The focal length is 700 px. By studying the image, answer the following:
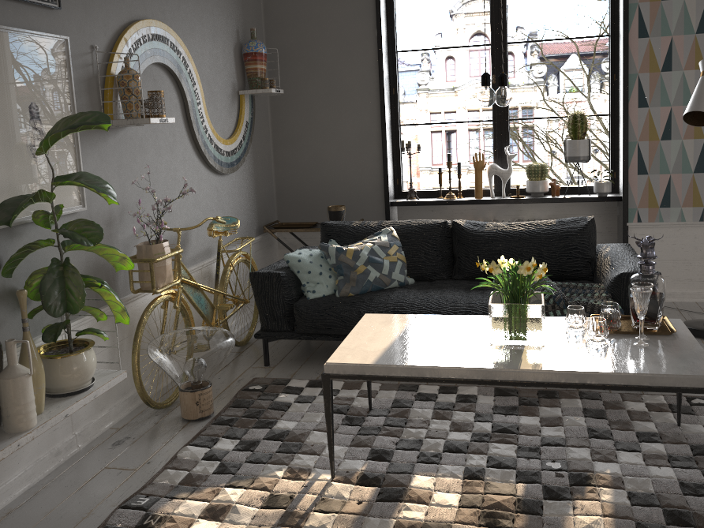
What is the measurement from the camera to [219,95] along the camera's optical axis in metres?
4.77

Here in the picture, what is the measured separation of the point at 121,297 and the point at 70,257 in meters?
0.47

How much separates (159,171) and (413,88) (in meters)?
33.0

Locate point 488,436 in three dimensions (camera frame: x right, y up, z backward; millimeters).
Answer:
(612, -767, -3176)

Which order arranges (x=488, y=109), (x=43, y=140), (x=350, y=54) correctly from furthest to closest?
(x=488, y=109)
(x=350, y=54)
(x=43, y=140)

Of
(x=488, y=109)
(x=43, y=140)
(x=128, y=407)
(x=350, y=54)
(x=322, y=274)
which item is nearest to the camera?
(x=43, y=140)

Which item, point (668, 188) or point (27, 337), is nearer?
point (27, 337)

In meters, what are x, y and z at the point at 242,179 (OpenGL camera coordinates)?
(-0.81, 0.63, -5.17)

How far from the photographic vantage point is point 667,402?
3.42 meters

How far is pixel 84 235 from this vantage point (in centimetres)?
279

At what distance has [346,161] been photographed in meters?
5.60

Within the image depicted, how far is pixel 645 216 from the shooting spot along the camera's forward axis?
5.14 m

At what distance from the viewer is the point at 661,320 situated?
2980 millimetres

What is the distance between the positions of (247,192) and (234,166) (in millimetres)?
354

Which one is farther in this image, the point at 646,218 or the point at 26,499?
the point at 646,218

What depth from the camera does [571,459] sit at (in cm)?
293

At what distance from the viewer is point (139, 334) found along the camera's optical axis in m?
3.45

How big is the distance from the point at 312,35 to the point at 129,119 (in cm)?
245

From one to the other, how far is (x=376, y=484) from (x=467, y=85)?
34.1 metres

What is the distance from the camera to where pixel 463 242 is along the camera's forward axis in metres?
4.40

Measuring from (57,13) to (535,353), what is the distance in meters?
2.56

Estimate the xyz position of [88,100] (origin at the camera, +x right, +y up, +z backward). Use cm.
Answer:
(-128, 79, -334)

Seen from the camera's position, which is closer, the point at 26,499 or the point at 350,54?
the point at 26,499
